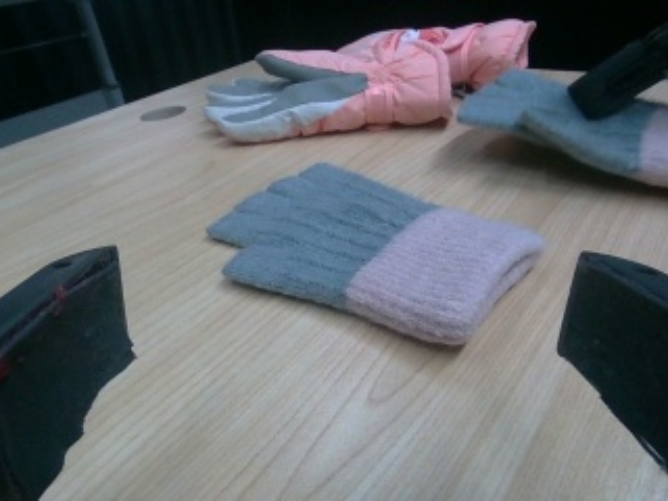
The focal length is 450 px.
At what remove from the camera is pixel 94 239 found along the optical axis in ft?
0.872

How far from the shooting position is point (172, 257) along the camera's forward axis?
24.2 cm

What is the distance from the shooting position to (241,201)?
0.291 metres

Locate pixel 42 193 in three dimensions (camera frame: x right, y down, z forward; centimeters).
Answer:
(-22.4, -4.4, 33.1)

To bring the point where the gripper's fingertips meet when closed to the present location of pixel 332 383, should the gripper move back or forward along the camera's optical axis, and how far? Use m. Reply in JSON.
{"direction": "forward", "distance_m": 0.051}

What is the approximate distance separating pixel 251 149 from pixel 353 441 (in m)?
0.274

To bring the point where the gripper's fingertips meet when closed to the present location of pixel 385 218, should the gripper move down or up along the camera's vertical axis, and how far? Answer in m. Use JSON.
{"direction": "up", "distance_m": 0.024}

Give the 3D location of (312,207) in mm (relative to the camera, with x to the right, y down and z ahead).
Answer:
(-13, -24, 254)

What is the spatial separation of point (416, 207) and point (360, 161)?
0.315 feet

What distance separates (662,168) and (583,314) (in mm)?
208

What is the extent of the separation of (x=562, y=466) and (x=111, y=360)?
0.127 m

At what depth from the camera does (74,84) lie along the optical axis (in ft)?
4.854

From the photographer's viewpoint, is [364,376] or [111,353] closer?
[111,353]

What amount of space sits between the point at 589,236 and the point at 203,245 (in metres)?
0.198

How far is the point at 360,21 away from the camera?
1149mm

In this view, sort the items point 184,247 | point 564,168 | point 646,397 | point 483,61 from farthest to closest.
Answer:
point 483,61 > point 564,168 > point 184,247 > point 646,397

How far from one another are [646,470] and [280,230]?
17.1 centimetres

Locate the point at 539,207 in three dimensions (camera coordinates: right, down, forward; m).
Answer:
(0.111, -0.023, 0.254)

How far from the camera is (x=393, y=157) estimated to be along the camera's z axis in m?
0.326

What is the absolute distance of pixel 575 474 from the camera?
13.3cm

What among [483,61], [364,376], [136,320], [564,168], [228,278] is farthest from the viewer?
[483,61]

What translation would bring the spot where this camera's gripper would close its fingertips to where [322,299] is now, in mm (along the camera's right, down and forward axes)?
(-6, 13, 81)

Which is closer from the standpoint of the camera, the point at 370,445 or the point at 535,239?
the point at 370,445

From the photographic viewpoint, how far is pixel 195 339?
189mm

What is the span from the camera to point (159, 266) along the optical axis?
0.775ft

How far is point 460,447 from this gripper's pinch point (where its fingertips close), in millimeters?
70
